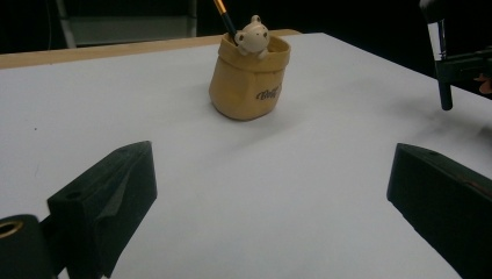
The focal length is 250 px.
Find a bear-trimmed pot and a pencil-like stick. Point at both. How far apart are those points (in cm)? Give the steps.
Bear-trimmed pot: pixel (245, 90), depth: about 25.9 cm
Pencil-like stick: pixel (230, 26), depth: about 26.6 cm
Difference in the image plane: about 7.1 cm
Depth difference = 26.6 - 25.9 = 0.7 cm
Distance = sqrt(difference in the image plane^2 + depth difference^2) = sqrt(7.1^2 + 0.7^2) = 7.1 cm
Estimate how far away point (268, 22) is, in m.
1.514
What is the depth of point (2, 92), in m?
0.258
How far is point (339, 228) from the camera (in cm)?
19.3
